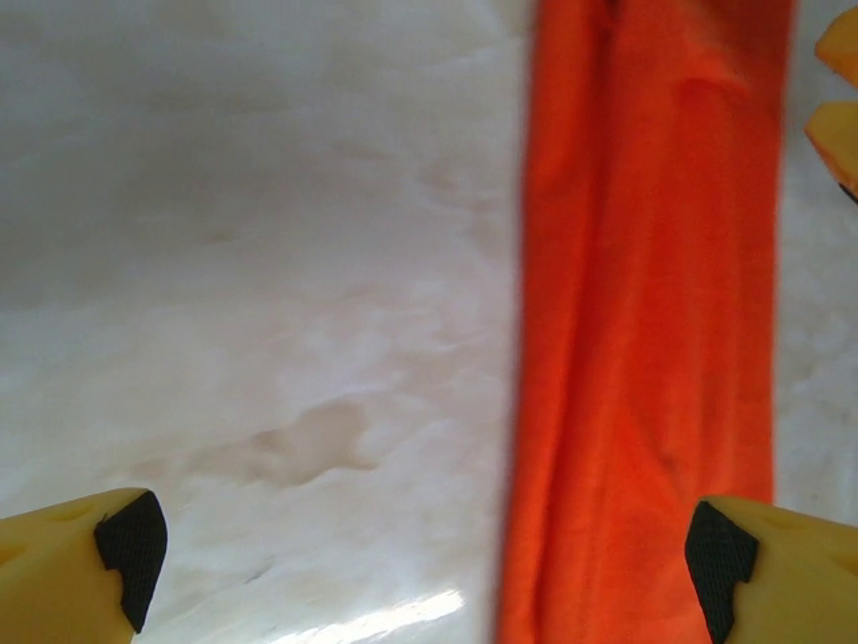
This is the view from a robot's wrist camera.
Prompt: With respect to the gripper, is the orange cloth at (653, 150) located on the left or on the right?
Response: Right.

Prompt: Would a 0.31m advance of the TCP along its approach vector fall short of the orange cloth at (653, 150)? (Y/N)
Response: N.

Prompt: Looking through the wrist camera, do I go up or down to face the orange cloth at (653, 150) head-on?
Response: Up.

